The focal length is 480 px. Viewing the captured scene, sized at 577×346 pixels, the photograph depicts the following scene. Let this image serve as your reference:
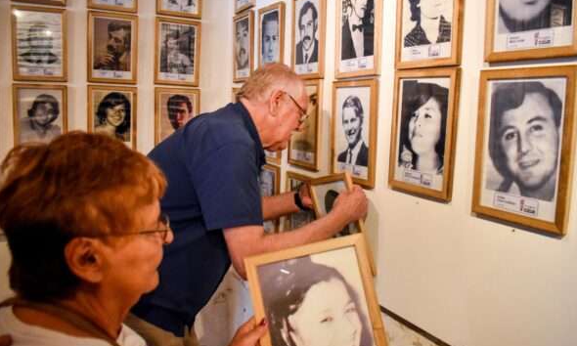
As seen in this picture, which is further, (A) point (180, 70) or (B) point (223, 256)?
(A) point (180, 70)

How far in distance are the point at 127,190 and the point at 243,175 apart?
17.0 inches

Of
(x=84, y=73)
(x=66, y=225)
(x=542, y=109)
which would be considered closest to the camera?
(x=66, y=225)

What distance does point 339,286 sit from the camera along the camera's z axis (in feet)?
3.63

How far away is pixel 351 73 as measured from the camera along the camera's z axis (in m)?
1.58

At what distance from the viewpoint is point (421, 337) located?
54.3 inches

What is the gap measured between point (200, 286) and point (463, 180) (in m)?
0.77

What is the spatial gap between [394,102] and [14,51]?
6.03ft

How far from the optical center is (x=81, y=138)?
758 mm

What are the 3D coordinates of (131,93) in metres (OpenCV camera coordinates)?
(-0.81, -0.41, 2.46)

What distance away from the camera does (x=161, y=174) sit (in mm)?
865

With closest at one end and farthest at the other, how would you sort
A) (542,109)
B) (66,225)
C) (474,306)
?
(66,225) → (542,109) → (474,306)

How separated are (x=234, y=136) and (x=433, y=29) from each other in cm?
60

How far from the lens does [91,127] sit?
2.42 meters

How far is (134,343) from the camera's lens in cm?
87

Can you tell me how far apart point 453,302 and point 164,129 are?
1.79 m

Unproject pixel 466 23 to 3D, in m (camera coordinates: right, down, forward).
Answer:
(0.44, -0.37, 1.19)

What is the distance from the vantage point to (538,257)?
41.6 inches

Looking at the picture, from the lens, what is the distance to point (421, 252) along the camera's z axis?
136 centimetres

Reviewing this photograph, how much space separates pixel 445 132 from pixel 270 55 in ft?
3.53

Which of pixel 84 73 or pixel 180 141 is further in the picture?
pixel 84 73

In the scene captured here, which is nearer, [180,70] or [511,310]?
[511,310]

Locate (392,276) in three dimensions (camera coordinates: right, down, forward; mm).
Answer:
(322, 319, 1473)
